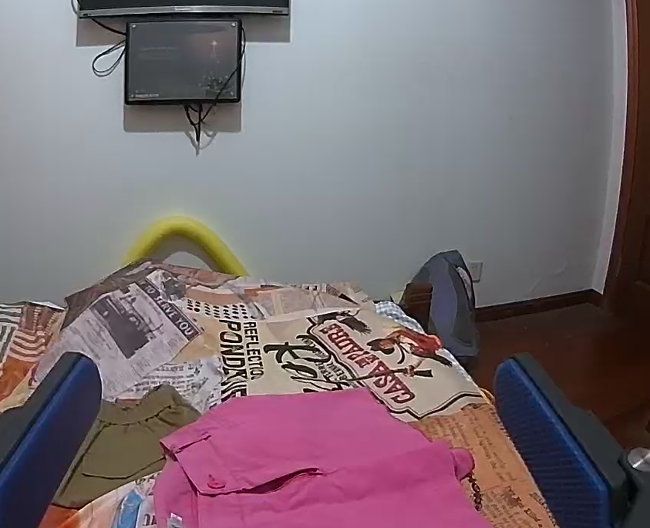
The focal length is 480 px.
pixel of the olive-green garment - x=133, y=443
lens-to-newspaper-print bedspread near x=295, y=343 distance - 3 feet
